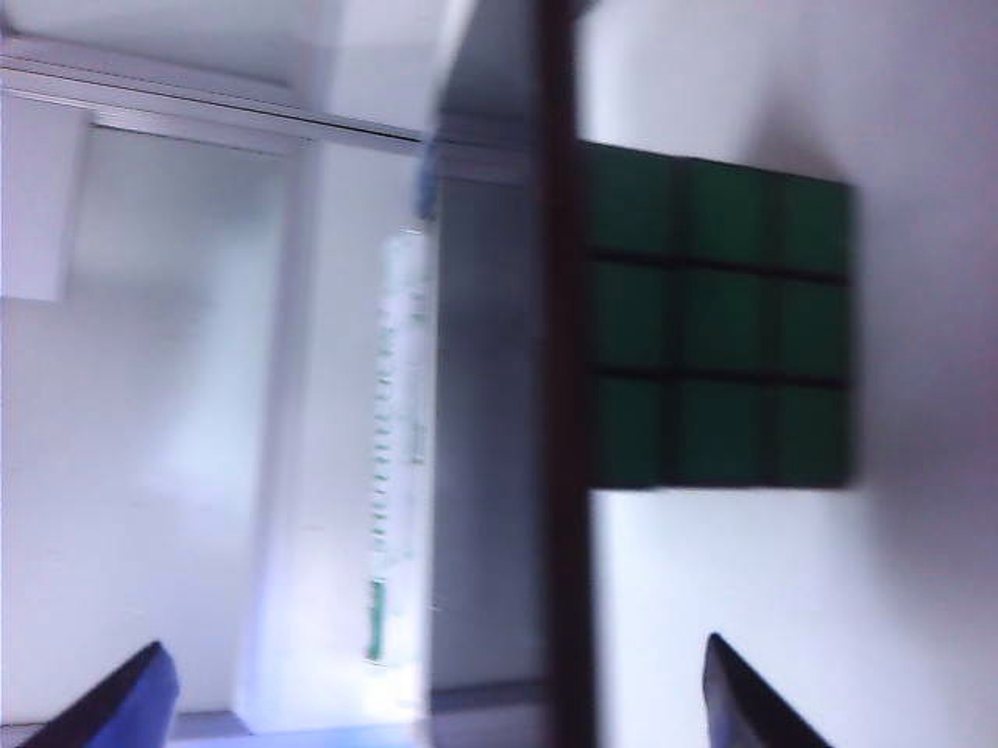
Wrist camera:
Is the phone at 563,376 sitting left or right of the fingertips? Right, judging by the image.
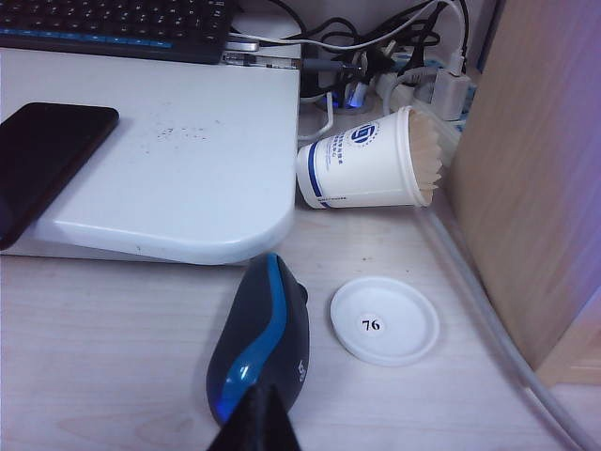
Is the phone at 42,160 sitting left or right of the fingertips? Left, judging by the image.
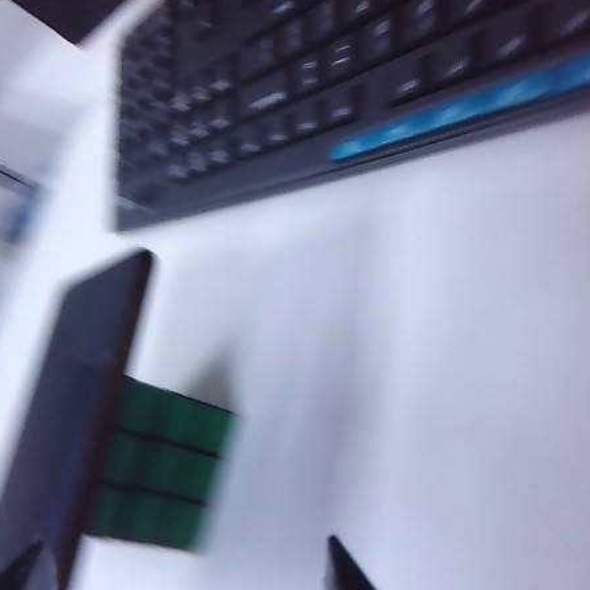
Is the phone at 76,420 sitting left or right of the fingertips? Left, judging by the image.
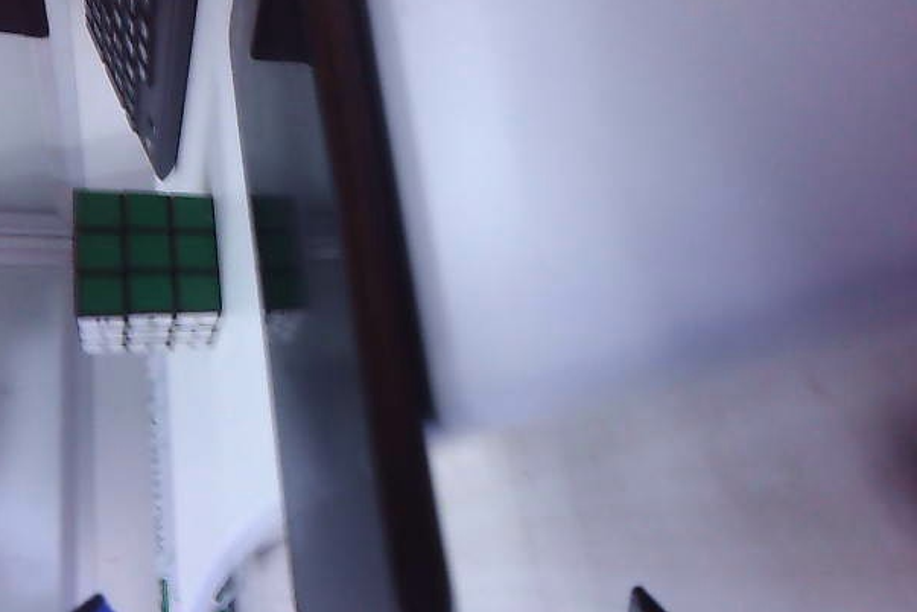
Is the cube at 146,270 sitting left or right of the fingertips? Left, judging by the image.
